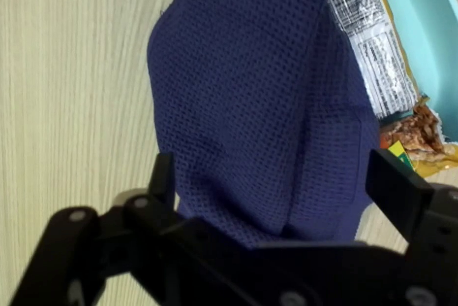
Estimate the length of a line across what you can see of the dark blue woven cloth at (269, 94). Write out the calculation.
Real size: about 14.4 cm
Endpoints: (153, 102), (365, 89)
Apparent size = sqrt((365 - 153)^2 + (102 - 89)^2) = 212 px
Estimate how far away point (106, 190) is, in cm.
36.0
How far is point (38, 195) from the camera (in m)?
0.385
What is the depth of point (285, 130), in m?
0.213
